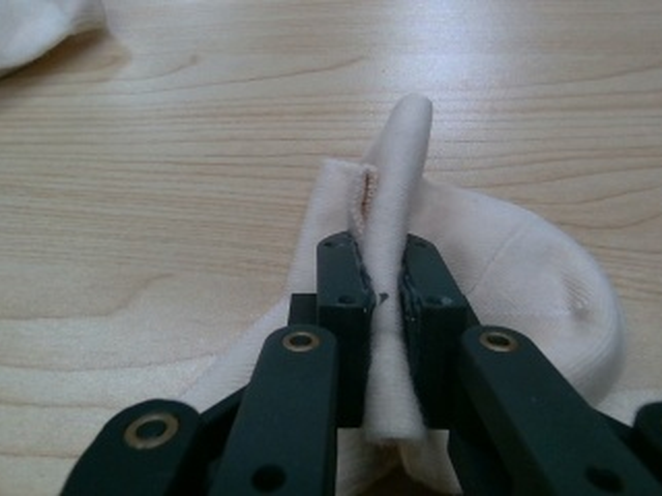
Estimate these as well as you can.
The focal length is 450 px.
camera depth of the spot at pixel (23, 158) (cm): 15.3
the spot at pixel (472, 455) depth (cm): 6.6
closer to camera (the spot at pixel (222, 412) vs the spot at pixel (598, 147)): spot at pixel (222, 412)
viewer distance to the spot at pixel (65, 255) (cm): 13.0
lens-to-spot at pixel (323, 174) distance (cm): 12.3
